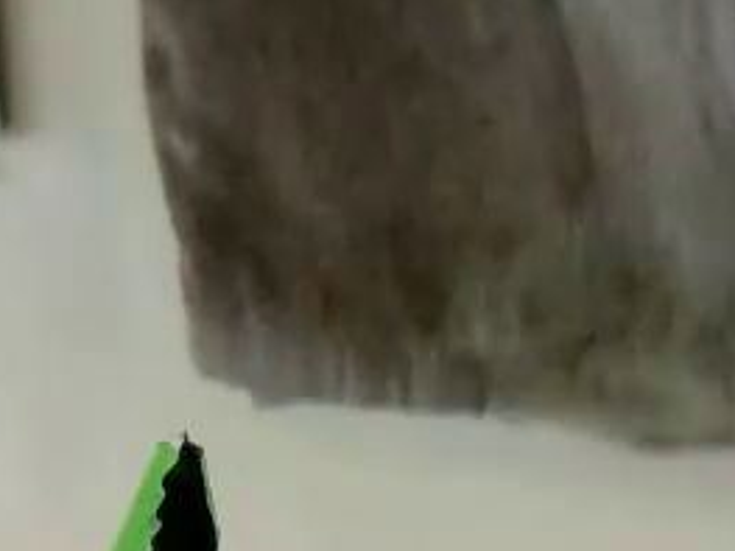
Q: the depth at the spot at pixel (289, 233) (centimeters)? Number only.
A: 24.3
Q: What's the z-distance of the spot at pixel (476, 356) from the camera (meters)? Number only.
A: 0.225
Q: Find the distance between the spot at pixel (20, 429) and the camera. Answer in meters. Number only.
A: 0.350
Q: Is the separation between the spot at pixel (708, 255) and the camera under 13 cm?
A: no
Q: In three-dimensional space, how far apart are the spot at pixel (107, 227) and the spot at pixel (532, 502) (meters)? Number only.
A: 0.145
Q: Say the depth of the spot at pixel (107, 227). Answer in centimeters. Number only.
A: 29.5
